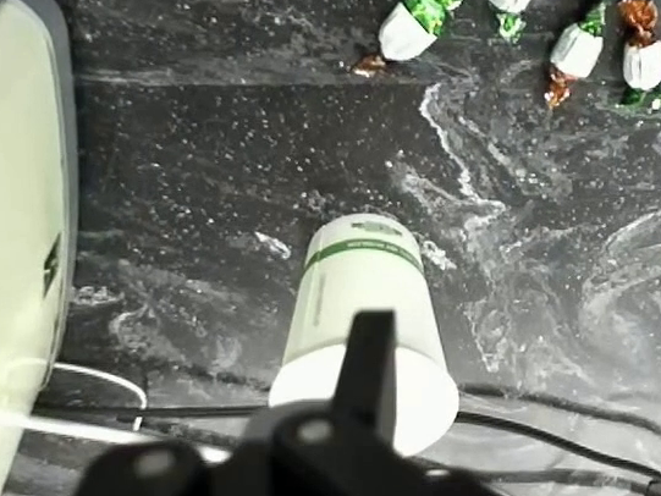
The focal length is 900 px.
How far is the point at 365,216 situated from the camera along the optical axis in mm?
484

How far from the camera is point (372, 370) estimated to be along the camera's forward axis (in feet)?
0.439

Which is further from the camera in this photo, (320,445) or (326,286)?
(326,286)

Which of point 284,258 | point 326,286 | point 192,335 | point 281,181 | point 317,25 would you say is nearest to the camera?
point 317,25

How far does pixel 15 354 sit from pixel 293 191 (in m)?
0.152

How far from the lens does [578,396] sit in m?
0.592

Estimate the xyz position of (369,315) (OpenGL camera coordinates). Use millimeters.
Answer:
(7, -12, -154)

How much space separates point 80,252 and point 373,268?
0.543 ft

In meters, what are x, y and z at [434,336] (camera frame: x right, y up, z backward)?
(0.052, -0.044, -0.442)

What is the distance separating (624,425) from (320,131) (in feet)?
1.070

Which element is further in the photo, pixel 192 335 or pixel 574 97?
pixel 192 335

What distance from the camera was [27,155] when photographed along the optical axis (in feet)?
1.279

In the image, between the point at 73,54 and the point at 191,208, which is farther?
the point at 191,208

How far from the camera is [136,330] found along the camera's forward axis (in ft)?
1.802

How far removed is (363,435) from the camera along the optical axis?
116 millimetres

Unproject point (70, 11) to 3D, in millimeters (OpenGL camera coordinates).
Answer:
(-112, 104, -414)

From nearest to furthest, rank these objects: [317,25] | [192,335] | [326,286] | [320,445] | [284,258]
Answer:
[320,445]
[317,25]
[326,286]
[284,258]
[192,335]

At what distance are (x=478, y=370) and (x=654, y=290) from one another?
0.125 m

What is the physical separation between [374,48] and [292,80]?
42 millimetres

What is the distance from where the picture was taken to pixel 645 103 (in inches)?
16.99

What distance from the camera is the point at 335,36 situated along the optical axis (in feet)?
1.361

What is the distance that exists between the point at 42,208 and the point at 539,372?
0.320 m

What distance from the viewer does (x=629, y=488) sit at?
66.3 cm
